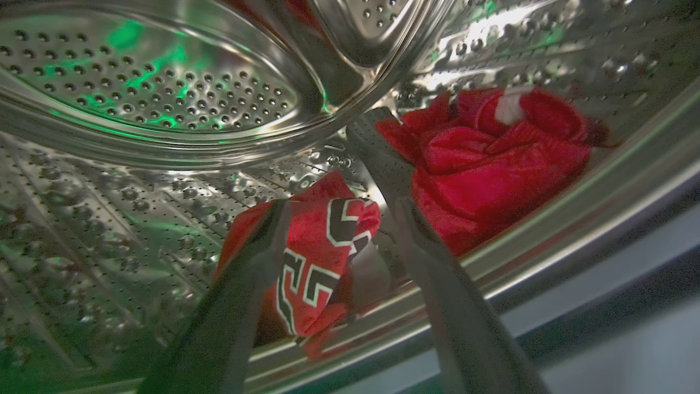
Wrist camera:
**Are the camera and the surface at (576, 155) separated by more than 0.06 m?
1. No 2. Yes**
2

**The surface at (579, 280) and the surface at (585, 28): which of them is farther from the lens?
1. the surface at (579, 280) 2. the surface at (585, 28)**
2

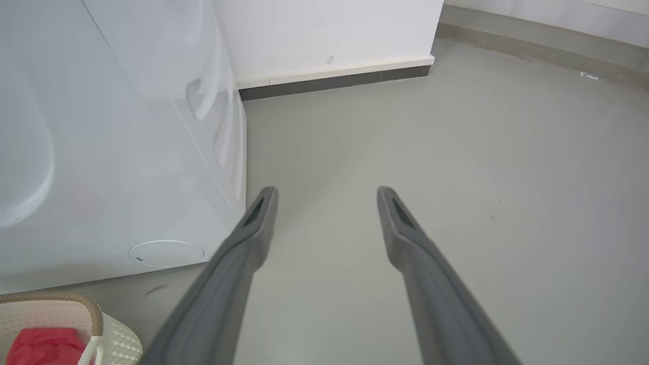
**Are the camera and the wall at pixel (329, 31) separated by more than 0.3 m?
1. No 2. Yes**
2

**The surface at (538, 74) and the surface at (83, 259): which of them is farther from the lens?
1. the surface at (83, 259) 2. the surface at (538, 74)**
2

